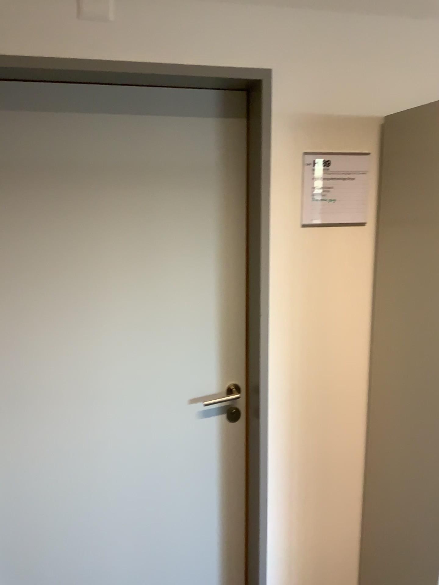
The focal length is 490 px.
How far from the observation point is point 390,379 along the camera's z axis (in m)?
1.48

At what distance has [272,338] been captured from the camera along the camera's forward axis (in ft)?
5.05

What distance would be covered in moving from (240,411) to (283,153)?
869mm

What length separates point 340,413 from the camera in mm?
1632

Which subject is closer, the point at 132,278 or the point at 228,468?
the point at 132,278

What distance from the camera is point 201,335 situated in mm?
1621

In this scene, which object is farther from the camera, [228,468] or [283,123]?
[228,468]

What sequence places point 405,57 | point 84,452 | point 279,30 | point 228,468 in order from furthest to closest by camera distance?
point 228,468
point 84,452
point 405,57
point 279,30

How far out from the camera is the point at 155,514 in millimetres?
1690

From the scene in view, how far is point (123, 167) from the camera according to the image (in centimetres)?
147

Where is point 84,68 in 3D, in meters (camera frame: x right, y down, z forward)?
(-0.36, -0.58, 1.30)

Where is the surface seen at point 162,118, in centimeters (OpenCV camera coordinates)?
(-17, -50, 148)

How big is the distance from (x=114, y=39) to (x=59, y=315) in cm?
80

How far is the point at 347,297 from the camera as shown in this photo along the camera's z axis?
1564 mm

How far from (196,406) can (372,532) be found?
716 mm

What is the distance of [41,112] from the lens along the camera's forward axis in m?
1.40

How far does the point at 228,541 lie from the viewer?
5.78ft

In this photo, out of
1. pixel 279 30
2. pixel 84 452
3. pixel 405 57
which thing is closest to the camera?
pixel 279 30

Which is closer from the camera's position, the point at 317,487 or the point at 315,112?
the point at 315,112

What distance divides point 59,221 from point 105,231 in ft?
0.44

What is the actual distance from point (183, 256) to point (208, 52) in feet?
1.95

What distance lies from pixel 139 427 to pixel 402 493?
84 centimetres

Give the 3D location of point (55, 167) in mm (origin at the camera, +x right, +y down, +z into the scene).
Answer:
(-478, -348, 1427)
